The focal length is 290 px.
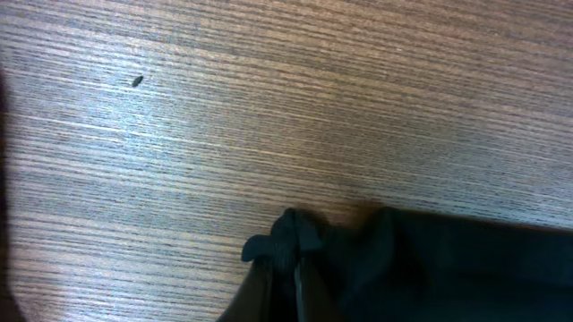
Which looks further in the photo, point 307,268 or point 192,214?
point 192,214

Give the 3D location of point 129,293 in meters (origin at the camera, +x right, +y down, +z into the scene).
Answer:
(-0.059, 0.050, 0.108)

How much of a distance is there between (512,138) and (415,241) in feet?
0.186

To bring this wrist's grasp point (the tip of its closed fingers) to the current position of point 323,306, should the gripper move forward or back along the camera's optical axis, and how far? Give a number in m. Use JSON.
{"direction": "back", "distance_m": 0.035}

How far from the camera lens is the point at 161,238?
0.355 feet

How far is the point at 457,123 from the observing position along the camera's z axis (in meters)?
0.112

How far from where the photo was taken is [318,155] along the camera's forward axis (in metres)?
0.110

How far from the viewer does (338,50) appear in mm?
108

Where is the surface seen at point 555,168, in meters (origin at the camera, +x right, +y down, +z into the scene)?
(0.108, 0.003, 0.116)

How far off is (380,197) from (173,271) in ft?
0.274

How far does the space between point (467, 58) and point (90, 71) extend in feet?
0.463

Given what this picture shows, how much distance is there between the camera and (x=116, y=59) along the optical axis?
0.341ft

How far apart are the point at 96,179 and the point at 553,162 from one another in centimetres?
17.8

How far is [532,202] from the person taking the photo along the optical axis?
0.381 ft

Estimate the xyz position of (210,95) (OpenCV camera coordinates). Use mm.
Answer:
(-28, -24, 107)

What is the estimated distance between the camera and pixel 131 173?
106 millimetres

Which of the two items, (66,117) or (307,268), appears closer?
(307,268)

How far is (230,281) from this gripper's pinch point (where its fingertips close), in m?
0.028

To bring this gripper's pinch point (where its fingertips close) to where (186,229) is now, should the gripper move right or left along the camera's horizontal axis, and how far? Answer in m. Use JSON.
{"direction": "left", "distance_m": 0.037}

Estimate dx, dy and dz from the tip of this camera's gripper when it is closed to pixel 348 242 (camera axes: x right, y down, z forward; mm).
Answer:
(24, -3, 13)

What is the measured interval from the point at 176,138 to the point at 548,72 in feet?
0.480

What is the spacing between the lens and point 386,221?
111mm

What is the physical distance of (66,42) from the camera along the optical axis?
0.103 meters
